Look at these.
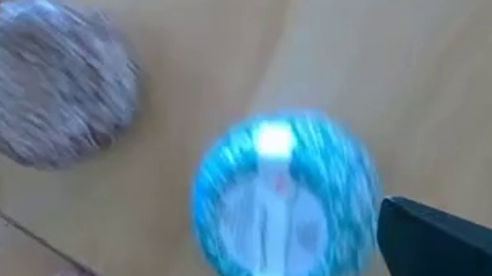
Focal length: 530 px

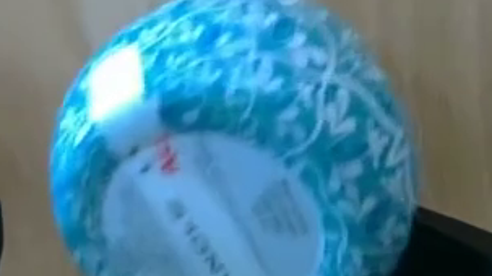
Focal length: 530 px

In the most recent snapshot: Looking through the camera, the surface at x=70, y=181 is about eight centimetres away.
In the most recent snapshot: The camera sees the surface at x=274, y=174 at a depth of seven centimetres.
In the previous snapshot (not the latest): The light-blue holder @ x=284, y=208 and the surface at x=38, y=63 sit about ten centimetres from each other.
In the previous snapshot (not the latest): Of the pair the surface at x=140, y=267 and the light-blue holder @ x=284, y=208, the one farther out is the surface at x=140, y=267.
